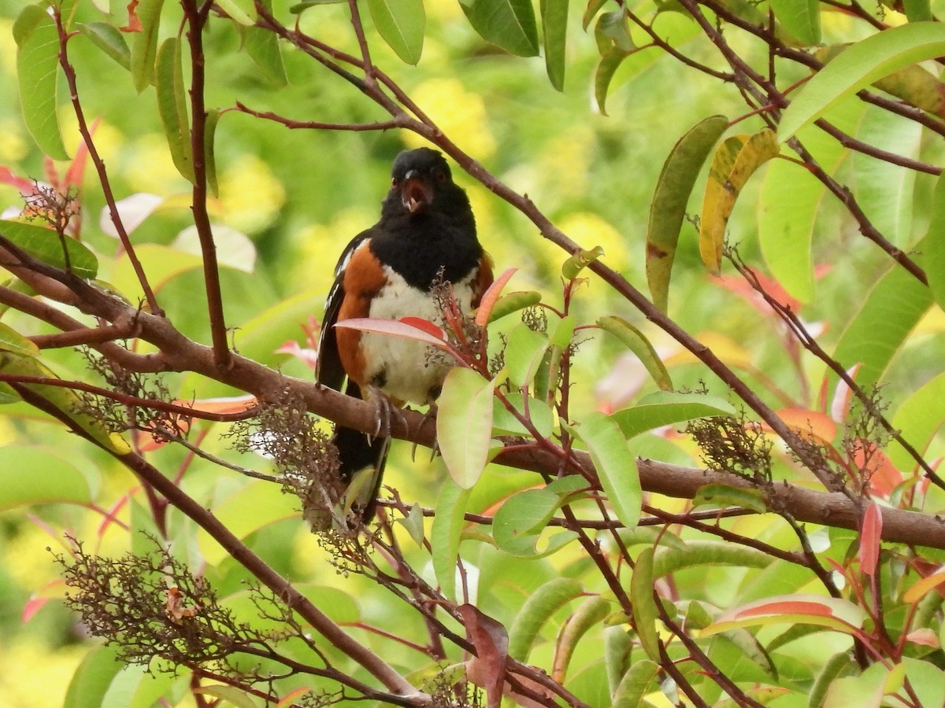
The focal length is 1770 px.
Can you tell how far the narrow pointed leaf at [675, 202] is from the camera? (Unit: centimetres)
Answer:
The camera is 72.3 cm from the narrow pointed leaf at [675, 202].
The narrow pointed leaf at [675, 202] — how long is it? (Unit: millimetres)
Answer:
77 mm or so.
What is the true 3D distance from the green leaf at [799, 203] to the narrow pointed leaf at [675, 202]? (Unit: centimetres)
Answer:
They're about 9.2 cm apart.
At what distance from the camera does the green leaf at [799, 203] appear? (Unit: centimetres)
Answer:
About 79.0 cm from the camera.
